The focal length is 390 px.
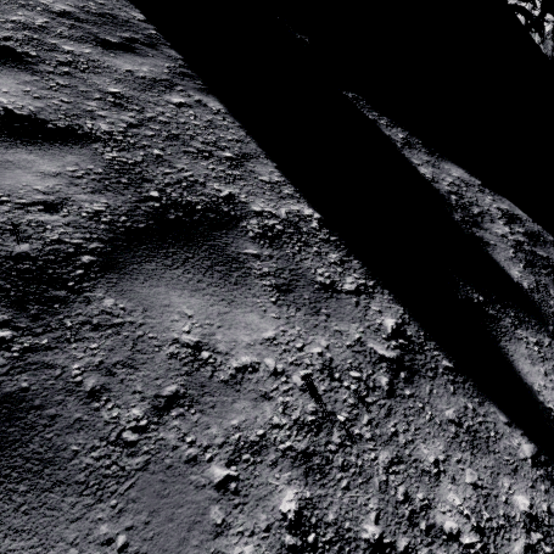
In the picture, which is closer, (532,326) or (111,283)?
(111,283)

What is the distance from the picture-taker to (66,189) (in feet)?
6.99

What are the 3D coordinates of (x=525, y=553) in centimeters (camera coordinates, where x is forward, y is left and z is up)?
(179, -107, -118)

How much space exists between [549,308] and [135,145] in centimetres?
379

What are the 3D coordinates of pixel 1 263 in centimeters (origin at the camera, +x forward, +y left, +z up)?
(167, 121, 6)

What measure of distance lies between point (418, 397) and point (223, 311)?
1148 mm

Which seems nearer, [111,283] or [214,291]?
[111,283]

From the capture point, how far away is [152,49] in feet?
13.5

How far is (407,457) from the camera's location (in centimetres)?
187

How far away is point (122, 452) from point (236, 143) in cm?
269

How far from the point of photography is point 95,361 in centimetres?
156

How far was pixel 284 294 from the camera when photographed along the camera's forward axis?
2.29m

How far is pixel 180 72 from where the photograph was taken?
3969 millimetres

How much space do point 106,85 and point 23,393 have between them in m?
2.73

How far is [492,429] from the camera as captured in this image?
2.24m

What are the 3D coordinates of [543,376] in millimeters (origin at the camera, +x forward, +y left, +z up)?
(2806, -1839, -680)

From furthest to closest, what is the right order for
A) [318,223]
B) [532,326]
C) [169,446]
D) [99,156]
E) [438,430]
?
1. [532,326]
2. [318,223]
3. [99,156]
4. [438,430]
5. [169,446]

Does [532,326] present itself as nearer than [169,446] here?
No

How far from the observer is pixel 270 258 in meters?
2.47

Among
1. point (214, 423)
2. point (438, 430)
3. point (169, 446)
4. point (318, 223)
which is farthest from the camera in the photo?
point (318, 223)

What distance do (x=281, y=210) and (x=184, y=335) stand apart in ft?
4.69

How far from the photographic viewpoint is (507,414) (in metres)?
2.37

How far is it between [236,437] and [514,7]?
25.2 meters
